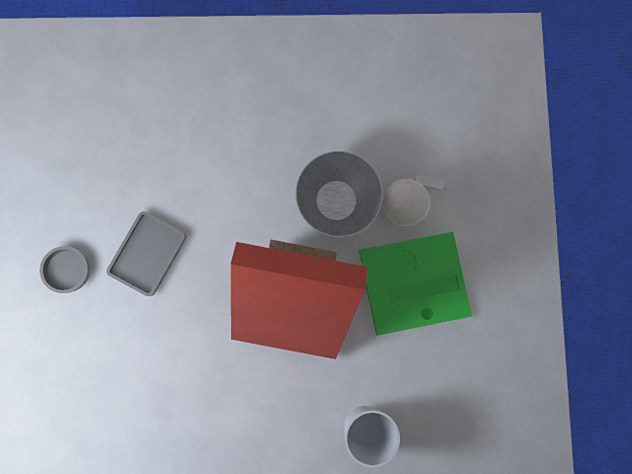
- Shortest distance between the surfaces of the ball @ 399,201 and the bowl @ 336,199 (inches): 0.4 inches
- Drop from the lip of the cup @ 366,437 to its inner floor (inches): 3.2 inches
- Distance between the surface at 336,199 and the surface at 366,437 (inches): 13.4 inches
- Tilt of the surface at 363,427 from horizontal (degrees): 0°
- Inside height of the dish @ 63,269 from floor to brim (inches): 0.6 inches
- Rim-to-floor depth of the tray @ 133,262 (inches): 0.4 inches
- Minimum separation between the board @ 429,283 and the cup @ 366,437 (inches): 3.9 inches
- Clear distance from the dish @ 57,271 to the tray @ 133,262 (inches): 1.0 inches
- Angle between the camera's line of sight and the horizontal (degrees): 83°
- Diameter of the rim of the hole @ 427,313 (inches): 0.7 inches
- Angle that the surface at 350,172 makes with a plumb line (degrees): 32°
